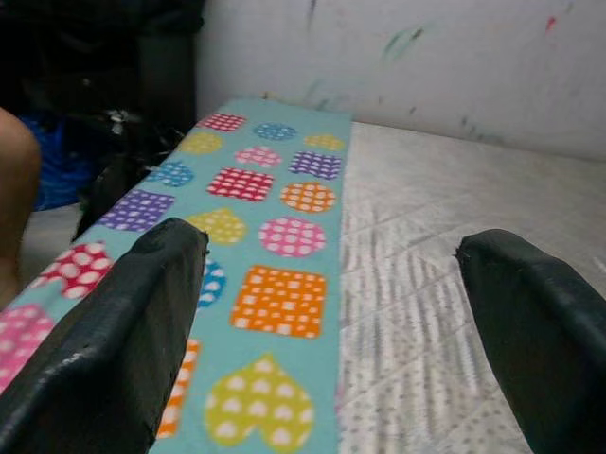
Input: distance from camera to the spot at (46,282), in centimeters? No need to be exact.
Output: Roughly 56cm.
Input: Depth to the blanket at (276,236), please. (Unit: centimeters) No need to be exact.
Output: Roughly 73cm.
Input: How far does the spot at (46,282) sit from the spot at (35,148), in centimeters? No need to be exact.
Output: Roughly 35cm.
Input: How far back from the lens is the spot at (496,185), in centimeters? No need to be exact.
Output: Roughly 105cm.
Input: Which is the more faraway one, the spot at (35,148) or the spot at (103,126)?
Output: The spot at (103,126).
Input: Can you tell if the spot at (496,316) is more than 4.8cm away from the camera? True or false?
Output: True.
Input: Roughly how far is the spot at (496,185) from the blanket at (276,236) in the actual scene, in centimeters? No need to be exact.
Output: Roughly 67cm.
